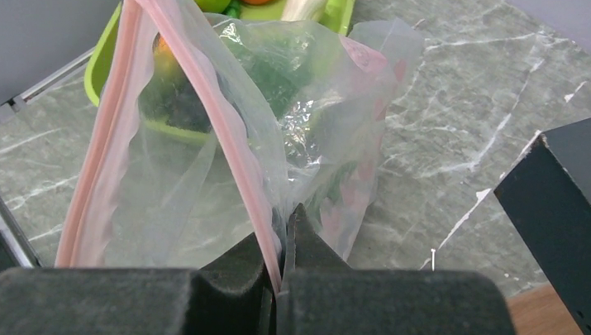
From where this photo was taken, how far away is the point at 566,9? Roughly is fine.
The distance between the lens and the point at 566,9 is 0.48 metres.
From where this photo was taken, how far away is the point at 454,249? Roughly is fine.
The distance between the lens and the point at 454,249 is 0.39 metres.
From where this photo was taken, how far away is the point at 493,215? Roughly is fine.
The distance between the lens and the point at 493,215 is 0.41 metres.
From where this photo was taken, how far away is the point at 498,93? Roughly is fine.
The distance between the lens and the point at 498,93 is 0.47 metres.
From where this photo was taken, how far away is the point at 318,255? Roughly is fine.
The distance between the lens and the point at 318,255 is 0.09 metres.
